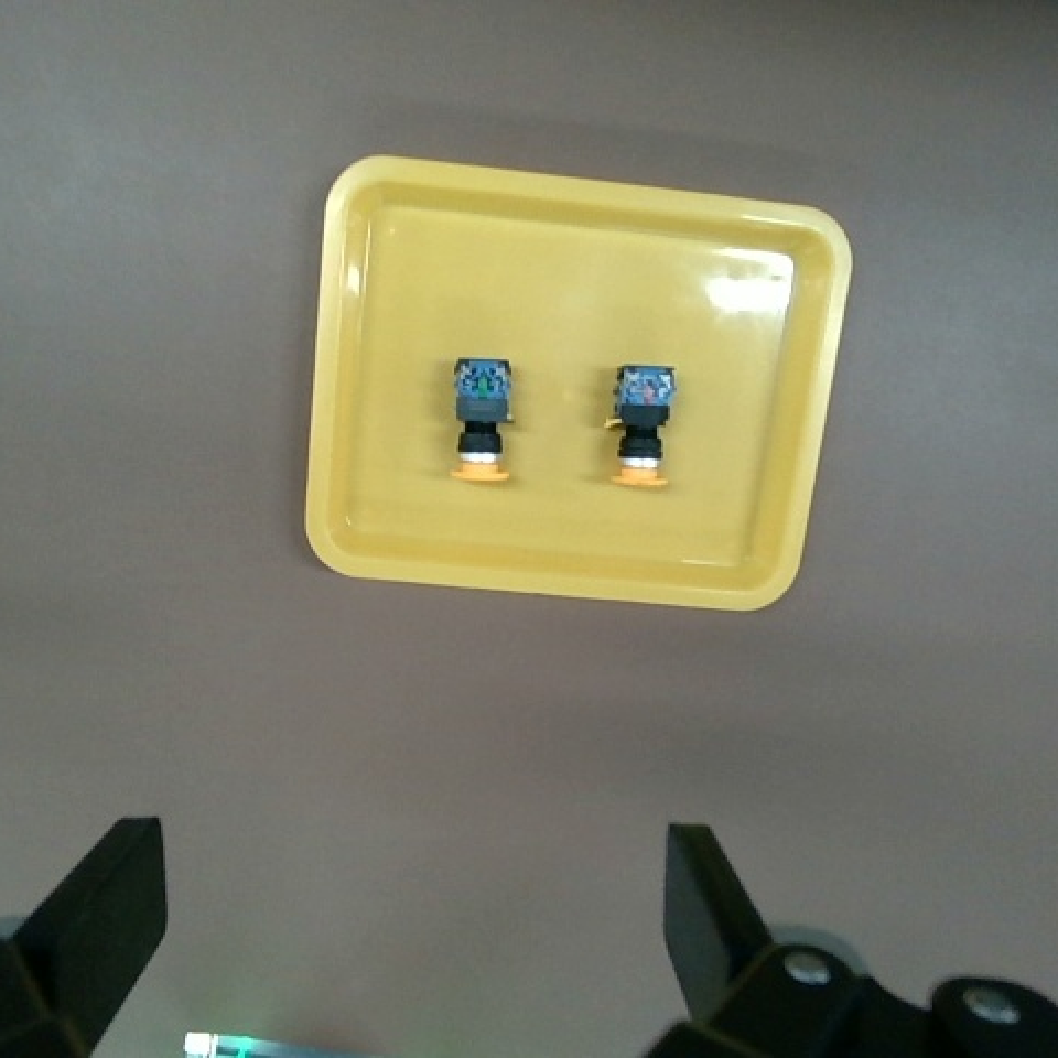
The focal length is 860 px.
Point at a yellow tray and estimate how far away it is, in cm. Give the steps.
Location: (565, 276)
Opposite edges: (316, 361), (824, 412)
Size in the image = sqrt((824 - 316)^2 + (412 - 361)^2) = 511 px
Physical size ≈ 33.2 cm
Depth = focal length * physical size / size in the image = 860 * 33.2 / 511 = 55.9 cm
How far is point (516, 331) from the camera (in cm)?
56.6
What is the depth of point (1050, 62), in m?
0.54
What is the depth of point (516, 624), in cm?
60.3
